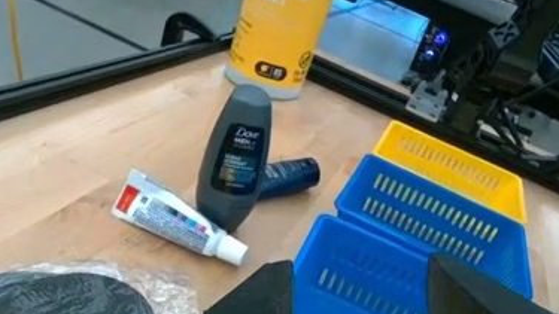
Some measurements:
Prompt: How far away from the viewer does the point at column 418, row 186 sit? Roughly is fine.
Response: 43 cm

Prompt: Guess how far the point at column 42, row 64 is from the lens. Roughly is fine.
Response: 253 cm

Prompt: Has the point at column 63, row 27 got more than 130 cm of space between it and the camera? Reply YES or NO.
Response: YES

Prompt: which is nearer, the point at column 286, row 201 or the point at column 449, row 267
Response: the point at column 449, row 267

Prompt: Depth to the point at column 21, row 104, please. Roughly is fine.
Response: 44 cm

